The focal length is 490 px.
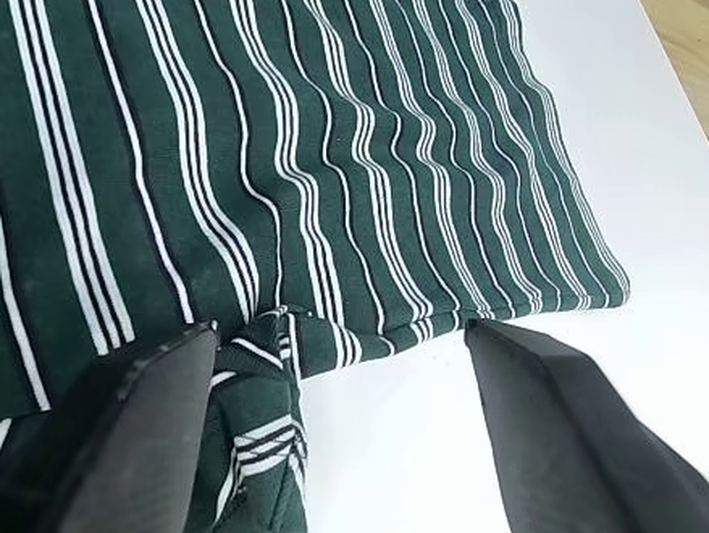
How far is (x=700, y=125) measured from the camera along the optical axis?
45.0 cm

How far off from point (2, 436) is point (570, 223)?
0.266m

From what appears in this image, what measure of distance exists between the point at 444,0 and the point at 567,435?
0.916ft

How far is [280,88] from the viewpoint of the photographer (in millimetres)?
182

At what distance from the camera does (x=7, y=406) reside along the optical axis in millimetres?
99

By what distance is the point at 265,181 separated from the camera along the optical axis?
0.525ft

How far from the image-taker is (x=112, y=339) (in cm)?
11.4

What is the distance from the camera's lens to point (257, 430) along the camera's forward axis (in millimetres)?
113

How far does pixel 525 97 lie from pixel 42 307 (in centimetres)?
27.3

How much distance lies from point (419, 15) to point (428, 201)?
113mm

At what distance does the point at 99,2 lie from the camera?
0.151 m

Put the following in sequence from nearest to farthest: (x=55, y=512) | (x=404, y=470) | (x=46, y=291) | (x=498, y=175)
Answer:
(x=55, y=512) → (x=46, y=291) → (x=404, y=470) → (x=498, y=175)

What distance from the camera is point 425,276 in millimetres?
190

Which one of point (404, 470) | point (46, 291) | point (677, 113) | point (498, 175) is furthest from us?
point (677, 113)

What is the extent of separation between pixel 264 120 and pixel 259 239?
0.155ft

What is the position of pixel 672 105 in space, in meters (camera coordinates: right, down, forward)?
(0.259, -0.129, 0.432)

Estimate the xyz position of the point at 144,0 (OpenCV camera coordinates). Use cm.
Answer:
(-6.6, -8.2, 16.1)

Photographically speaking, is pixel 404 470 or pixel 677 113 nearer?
pixel 404 470

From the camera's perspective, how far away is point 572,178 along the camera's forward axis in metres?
0.294

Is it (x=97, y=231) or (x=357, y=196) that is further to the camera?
(x=357, y=196)

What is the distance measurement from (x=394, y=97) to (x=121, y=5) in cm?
11.2

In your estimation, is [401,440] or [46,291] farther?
[401,440]

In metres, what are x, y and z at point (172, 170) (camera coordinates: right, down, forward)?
(-0.052, -0.027, 0.141)
